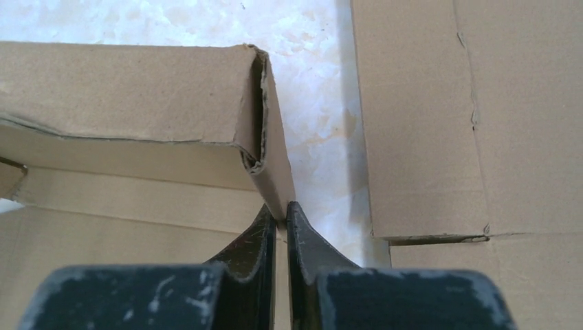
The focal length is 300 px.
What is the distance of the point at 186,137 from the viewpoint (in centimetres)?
8.7

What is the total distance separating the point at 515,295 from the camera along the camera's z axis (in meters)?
0.15

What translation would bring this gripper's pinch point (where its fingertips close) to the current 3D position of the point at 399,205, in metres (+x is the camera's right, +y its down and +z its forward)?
(0.063, 0.001, 0.012)

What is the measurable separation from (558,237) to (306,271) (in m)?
0.17

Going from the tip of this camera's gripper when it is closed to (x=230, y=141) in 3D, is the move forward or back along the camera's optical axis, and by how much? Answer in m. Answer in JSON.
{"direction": "back", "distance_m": 0.064}

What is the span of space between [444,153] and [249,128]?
0.12 m

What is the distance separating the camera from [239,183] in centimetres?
18.8

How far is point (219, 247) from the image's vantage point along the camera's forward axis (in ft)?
0.64

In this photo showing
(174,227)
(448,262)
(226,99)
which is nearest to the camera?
(226,99)

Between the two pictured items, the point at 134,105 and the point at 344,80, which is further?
the point at 344,80

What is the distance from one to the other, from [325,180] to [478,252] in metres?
0.10

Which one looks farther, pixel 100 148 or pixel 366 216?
pixel 366 216

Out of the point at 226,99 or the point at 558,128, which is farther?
the point at 558,128

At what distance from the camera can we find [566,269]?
155 mm

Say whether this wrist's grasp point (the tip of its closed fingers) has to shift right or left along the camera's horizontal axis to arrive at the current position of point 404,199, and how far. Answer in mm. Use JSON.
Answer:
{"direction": "right", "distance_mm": 65}

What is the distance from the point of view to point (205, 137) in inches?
3.39

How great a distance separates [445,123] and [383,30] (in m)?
0.07

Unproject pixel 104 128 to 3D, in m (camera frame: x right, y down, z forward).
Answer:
(-0.057, -0.012, 0.090)

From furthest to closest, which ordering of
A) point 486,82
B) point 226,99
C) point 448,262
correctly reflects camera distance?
point 486,82 → point 448,262 → point 226,99

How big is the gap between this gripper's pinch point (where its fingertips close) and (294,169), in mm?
59

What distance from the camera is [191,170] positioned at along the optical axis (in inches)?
6.82

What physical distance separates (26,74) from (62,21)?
198 mm

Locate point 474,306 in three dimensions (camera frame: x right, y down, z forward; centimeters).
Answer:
(1.9, 1.5, 3.1)

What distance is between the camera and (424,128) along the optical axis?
0.17 m

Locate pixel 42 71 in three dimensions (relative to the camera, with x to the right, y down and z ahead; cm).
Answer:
(-8.4, -3.3, 10.0)

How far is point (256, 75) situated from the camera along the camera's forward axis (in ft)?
0.32

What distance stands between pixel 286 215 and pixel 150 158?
8.8cm
